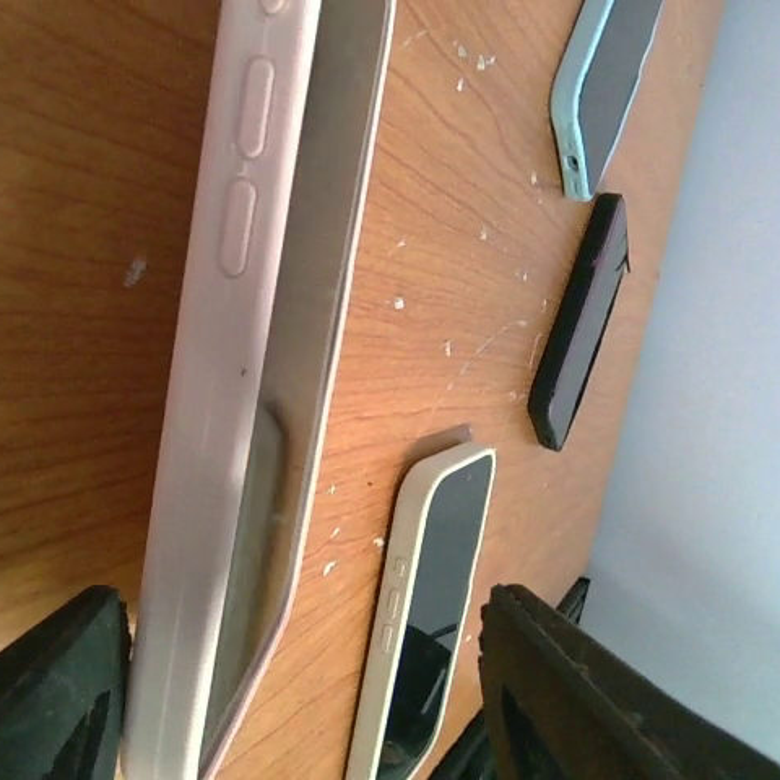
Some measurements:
Figure out whether the phone seen at x=444, y=494 lies left or right of the hand. Tell me briefly.
It's right for the phone seen at x=444, y=494.
How far must you still advance to be level with the phone seen at x=444, y=494, in millimetres? Tell me briefly.
Around 122 mm to go.
